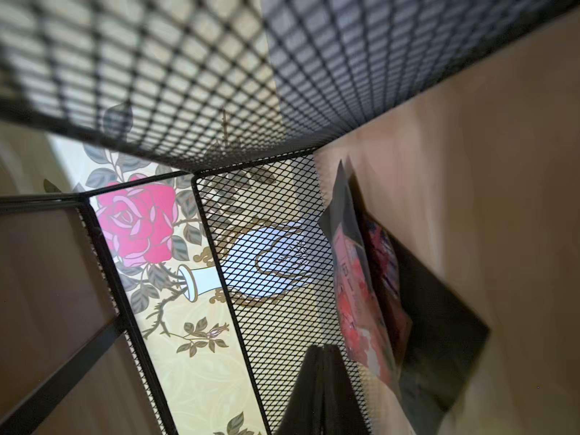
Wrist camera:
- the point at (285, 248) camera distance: 43.9 centimetres
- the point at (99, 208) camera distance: 37.0 centimetres
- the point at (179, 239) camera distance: 40.2 centimetres
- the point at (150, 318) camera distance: 42.8 centimetres
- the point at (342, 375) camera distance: 7.5 centimetres
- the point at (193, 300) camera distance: 43.3 centimetres
